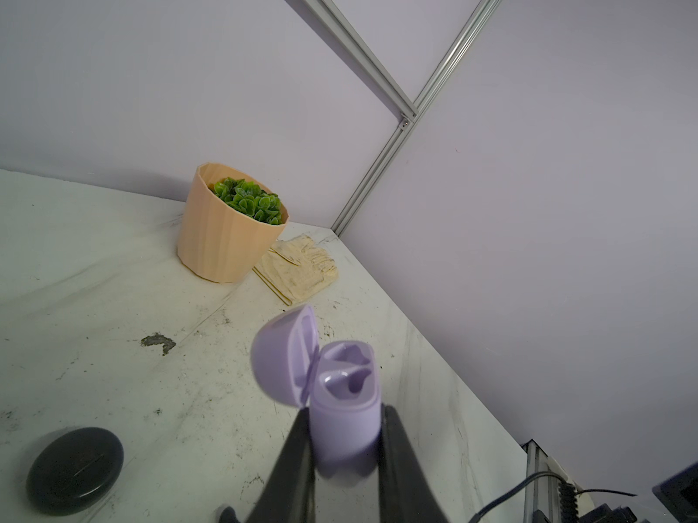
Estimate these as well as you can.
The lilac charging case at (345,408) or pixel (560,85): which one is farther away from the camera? pixel (560,85)
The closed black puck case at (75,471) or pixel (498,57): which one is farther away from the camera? pixel (498,57)
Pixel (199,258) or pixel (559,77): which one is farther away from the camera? pixel (559,77)
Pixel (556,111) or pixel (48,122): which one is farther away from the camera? pixel (556,111)
